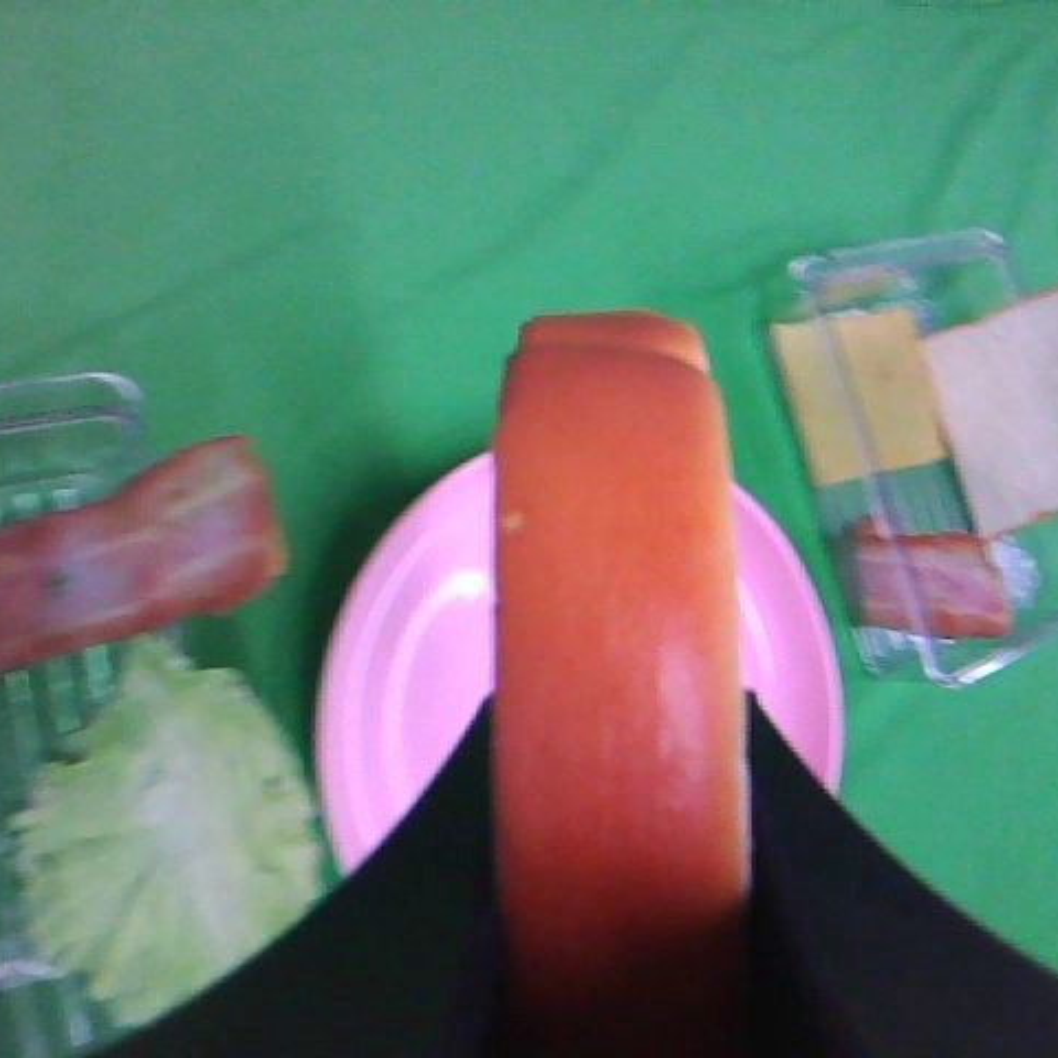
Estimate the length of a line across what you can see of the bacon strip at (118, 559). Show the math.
Real span ≈ 4.3 cm
Edges: (99, 500), (143, 632)
Span in the image = √((143 − 99)² + (632 − 500)²) = 139 px
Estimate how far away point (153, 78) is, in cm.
39.4
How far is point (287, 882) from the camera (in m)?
0.272
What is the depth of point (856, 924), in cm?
7.3
